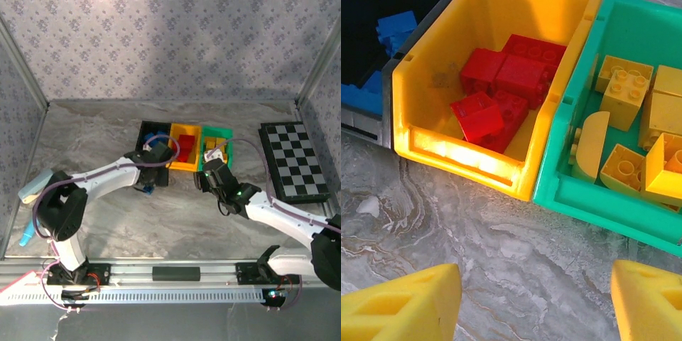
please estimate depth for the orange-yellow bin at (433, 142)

Looks like 8.5 inches.

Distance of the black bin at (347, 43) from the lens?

It's roughly 10.9 inches from the lens.

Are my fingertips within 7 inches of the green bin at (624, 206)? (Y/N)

Y

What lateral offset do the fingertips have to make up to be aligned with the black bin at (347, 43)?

Something like 7.4 inches left.

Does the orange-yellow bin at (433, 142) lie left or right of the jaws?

Left, that's it.

